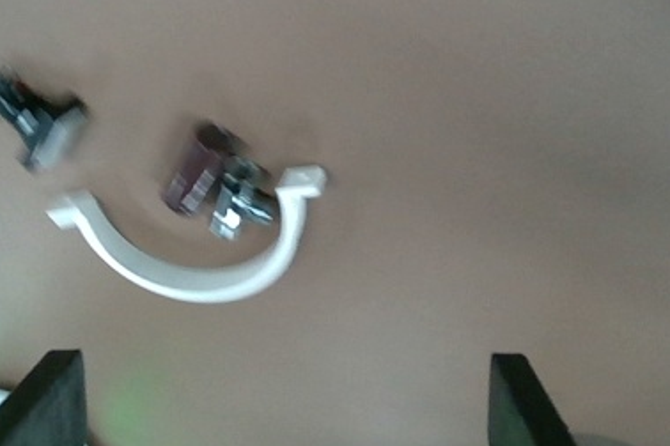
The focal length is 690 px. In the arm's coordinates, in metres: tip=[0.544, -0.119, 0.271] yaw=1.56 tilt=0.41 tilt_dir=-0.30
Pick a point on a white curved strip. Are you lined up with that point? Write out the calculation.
White curved strip: at (78, 211)
Going straight down, the gripper lands at: (366, 21)
Error right in the picture ≈ -0.203 m
Error up in the picture ≈ -0.141 m
Picture right, in the arm's axes = (cos(yaw), sin(yaw)) = (cos(1.56), sin(1.56)) = (0.011, 1.000)
Picture up, in the arm's axes = (-sin(yaw), cos(yaw)) = (-1.000, 0.011)
Move = error right * picture right + error up * picture up = -0.203 * (0.011, 1.000) + (-0.141) * (-1.000, 0.011) = (0.139, -0.205) m
Target = tip + move = (0.544, -0.119) + (0.139, -0.205) = (0.683, -0.324) m
Distance to move = sqrt(0.139^2 + (-0.205)^2) = 0.248 m
Lined up (within 0.02 m)? 0.248 >= 0.02, so no
